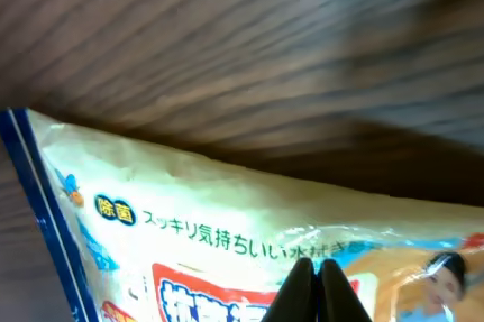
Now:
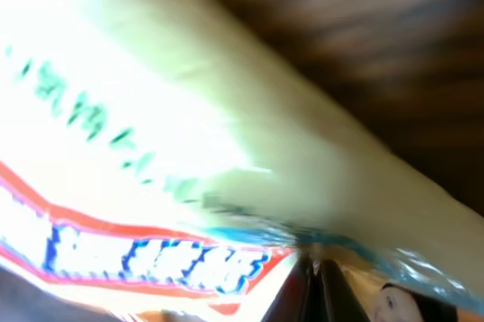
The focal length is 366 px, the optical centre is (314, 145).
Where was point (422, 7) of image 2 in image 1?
[217, 141]
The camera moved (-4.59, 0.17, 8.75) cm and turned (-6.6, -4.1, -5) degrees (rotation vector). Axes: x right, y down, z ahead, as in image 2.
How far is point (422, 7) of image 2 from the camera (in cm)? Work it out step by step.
Match in image 1: (217, 141)
Lens distortion: small
Corrected for the turn = (217, 141) rotated by (6.6, 4.1, 5) degrees = (246, 92)
Parallax in x = 246 - 422 = -176 px
Pixels from centre = 246 - 314 = -68 px
Depth = (focal length × move right - pixels from centre × move ahead) / parallax = (366 × (-4.59) - (-68) × 8.75) / (-176) = (-1679.94 - (-595)) / (-176) = -1084.94 / (-176) = 6.2 cm
